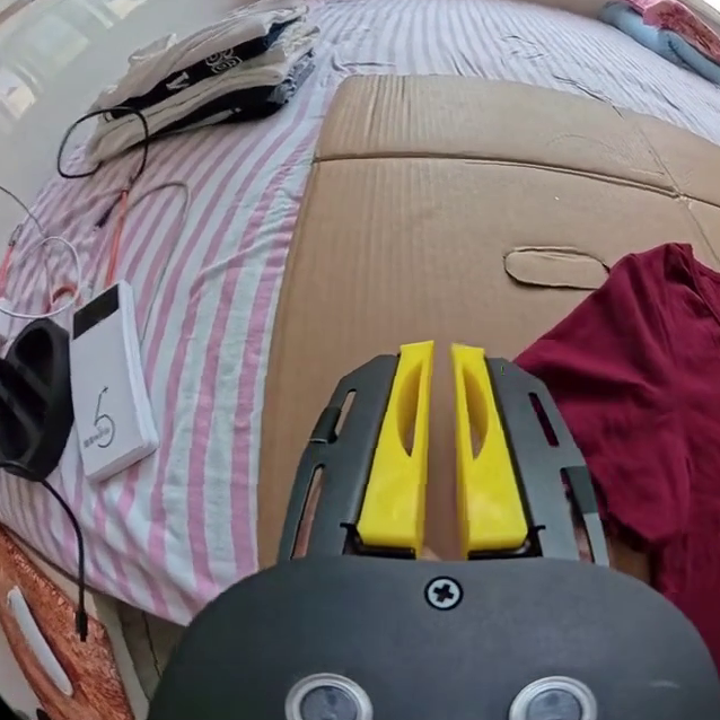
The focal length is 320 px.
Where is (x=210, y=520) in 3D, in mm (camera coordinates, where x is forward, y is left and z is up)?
(276, 151, -153)

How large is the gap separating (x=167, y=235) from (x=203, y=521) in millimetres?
384

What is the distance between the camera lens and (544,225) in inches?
12.90

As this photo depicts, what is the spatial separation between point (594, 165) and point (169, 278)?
0.659 meters

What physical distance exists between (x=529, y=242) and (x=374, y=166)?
9.47 inches

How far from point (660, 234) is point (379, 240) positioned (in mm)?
417

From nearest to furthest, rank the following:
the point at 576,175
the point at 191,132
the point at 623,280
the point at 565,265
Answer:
1. the point at 623,280
2. the point at 565,265
3. the point at 576,175
4. the point at 191,132

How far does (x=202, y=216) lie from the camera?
1.376ft

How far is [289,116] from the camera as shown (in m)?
0.514

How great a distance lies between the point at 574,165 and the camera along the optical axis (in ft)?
1.188

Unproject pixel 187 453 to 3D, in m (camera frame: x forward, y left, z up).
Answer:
(0.300, 0.179, -0.093)

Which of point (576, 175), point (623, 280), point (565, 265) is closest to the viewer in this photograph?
point (623, 280)

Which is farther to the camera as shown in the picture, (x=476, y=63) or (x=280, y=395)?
(x=476, y=63)

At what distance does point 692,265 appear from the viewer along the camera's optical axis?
0.237 m

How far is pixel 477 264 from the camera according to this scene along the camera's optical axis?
0.319 m

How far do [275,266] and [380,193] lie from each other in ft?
0.531

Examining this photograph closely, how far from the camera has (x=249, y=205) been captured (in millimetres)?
412

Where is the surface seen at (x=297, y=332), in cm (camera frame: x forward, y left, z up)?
(32.1, 6.4, 2.7)

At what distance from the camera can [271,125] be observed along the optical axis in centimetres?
50.5

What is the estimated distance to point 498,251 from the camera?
32.2 centimetres

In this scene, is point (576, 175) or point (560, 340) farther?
point (576, 175)

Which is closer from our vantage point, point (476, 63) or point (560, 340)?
point (560, 340)

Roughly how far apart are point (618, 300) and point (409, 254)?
233 mm
